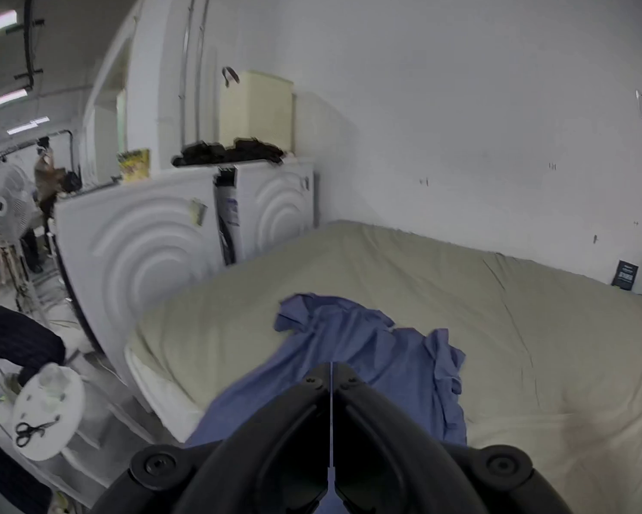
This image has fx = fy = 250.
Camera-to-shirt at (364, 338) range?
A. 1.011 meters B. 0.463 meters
B
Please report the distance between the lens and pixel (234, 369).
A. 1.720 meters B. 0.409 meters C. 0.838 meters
B
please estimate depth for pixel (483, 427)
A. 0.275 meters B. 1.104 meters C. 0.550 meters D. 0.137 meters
A
